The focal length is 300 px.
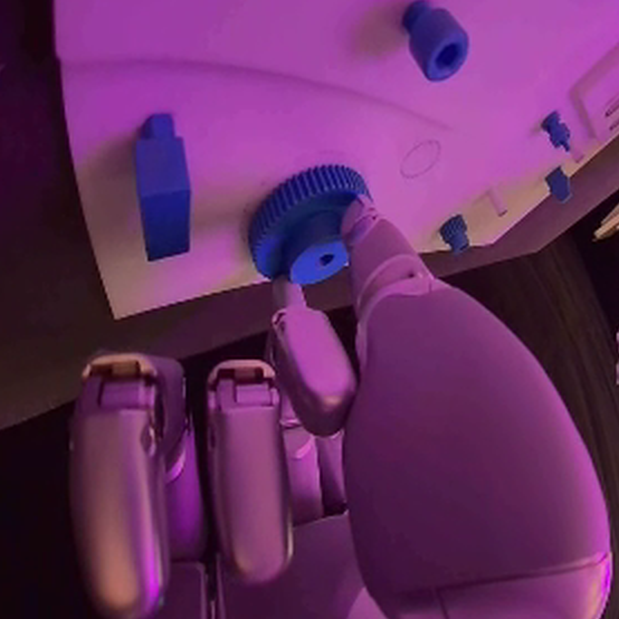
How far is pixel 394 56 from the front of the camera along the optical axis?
0.241 feet

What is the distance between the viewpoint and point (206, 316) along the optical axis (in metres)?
0.20

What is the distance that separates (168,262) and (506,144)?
7.57 inches

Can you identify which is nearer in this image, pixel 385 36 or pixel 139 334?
pixel 385 36

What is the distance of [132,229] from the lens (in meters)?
0.10

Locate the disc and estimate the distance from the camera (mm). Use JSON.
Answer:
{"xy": [307, 224], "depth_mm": 124}

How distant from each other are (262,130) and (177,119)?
0.03m

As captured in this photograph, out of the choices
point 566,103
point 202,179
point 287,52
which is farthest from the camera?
point 566,103

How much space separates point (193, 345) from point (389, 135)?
17.7 cm

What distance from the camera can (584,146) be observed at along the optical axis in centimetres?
18.0

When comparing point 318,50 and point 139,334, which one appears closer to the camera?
point 318,50

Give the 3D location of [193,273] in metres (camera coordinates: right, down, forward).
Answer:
(-0.056, -0.014, 0.143)

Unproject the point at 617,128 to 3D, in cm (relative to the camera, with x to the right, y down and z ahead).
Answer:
(25.4, -13.6, 15.2)

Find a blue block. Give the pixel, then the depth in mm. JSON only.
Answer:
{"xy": [164, 188], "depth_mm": 65}

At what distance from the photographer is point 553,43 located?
0.266 feet

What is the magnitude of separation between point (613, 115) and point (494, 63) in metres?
0.16

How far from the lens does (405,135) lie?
0.392ft

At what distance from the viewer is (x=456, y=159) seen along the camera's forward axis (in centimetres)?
14.9

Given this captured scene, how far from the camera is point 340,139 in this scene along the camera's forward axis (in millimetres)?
110
